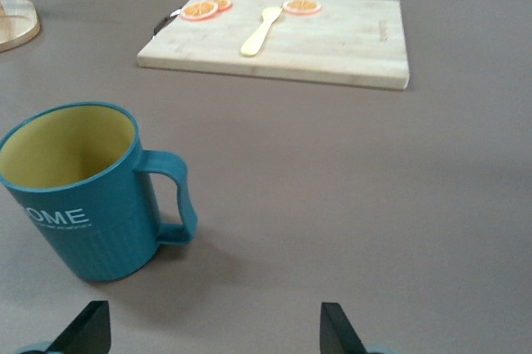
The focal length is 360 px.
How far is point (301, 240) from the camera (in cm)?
27.0
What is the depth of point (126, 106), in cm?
40.9
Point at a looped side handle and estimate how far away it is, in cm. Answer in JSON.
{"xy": [167, 164], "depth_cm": 21.2}
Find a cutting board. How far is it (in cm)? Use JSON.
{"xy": [351, 44], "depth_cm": 45.3}
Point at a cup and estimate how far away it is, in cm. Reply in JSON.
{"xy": [74, 164], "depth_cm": 26.0}
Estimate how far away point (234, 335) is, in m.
0.223
